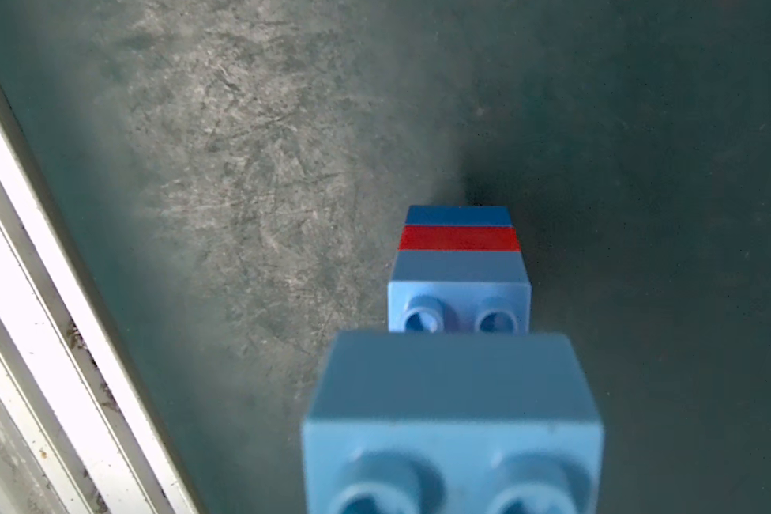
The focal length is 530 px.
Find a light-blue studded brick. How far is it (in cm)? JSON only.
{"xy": [455, 436], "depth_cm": 5.6}
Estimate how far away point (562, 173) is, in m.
0.206
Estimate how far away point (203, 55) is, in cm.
19.5
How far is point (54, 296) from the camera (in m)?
0.226
